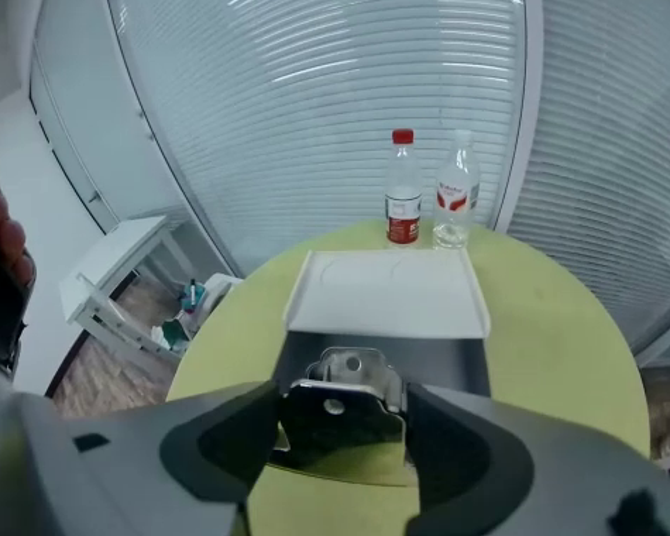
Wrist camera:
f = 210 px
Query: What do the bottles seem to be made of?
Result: They seem to be made of clear plastic.
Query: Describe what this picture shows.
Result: A gripper is held over a round yellow-green table with a dark, shallow box with a white panel at its back and two clear plastic bottles, in front of walls covered by blinds.
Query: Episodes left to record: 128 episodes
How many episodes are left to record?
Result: There are 128 episodes left to record.
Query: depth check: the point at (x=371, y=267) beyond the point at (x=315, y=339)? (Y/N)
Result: Y.
